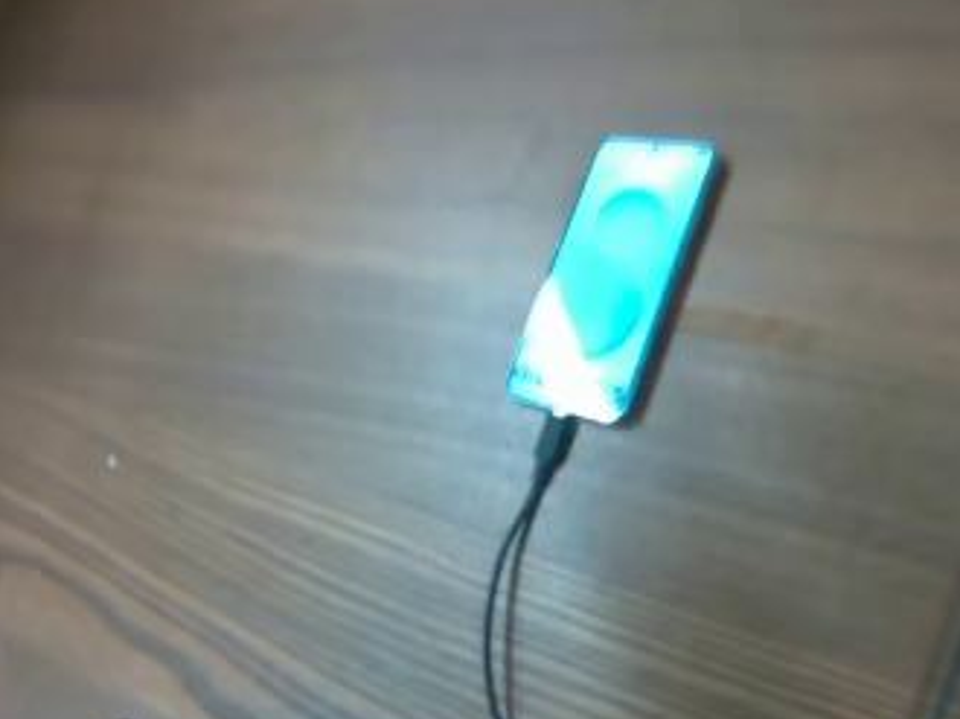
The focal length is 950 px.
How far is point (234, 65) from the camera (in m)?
0.662
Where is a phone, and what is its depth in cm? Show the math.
Pixel: (629, 240)
Endpoints: (564, 414), (662, 140)
Apparent size = √((662 - 564)² + (414 - 140)²) = 291 px
Actual size ≈ 14.8 cm
Distance = focal length · actual size / apparent size = 950 · 14.8 / 291 = 48.3 cm
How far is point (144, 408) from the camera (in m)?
0.587
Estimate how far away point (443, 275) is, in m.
0.518
